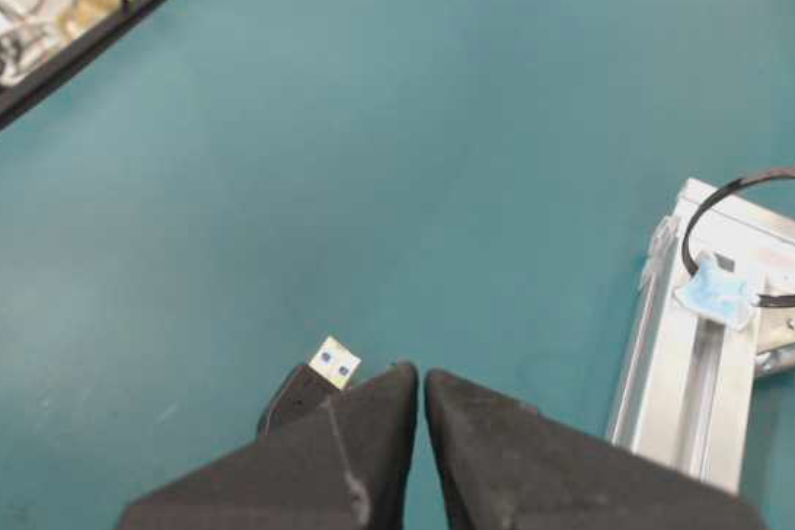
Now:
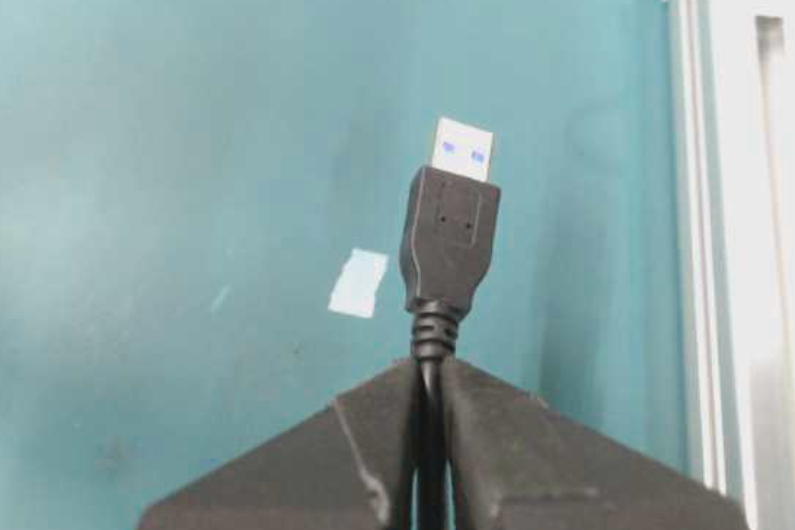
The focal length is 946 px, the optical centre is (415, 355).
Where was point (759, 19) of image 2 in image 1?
[708, 323]
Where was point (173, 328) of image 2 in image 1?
[117, 426]
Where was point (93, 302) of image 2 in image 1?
[59, 384]
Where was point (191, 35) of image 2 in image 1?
[229, 204]
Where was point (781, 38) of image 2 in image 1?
[720, 343]
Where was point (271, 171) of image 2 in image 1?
[253, 326]
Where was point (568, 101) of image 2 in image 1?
[529, 345]
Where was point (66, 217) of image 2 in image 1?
[66, 311]
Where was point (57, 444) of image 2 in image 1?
out of view
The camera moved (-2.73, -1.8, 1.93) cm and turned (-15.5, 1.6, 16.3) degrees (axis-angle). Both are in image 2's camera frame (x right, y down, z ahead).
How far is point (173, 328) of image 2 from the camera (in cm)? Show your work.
In image 1: (117, 426)
Lens distortion: small
With the camera's turn undone = (117, 426) rotated by (15.5, -1.6, -16.3) degrees = (82, 257)
Shift in x = 82 - 173 = -91 px
Pixels from centre = 82 - 415 = -333 px
Depth = (focal length * move right - pixels from centre * move ahead) / shift = (946 * (-2.73) - (-333) * 1.93) / (-91) = (-2582.58 - (-642.69)) / (-91) = -1939.89 / (-91) = 21.3 cm
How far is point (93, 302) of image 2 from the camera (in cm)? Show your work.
In image 1: (59, 384)
Lens distortion: small
With the camera's turn undone = (59, 384) rotated by (15.5, -1.6, -16.3) degrees = (10, 233)
Shift in x = 10 - 93 = -83 px
Pixels from centre = 10 - 415 = -405 px
Depth = (focal length * move right - pixels from centre * move ahead) / shift = (946 * (-2.73) - (-405) * 1.93) / (-83) = (-2582.58 - (-781.65)) / (-83) = -1800.93 / (-83) = 21.7 cm
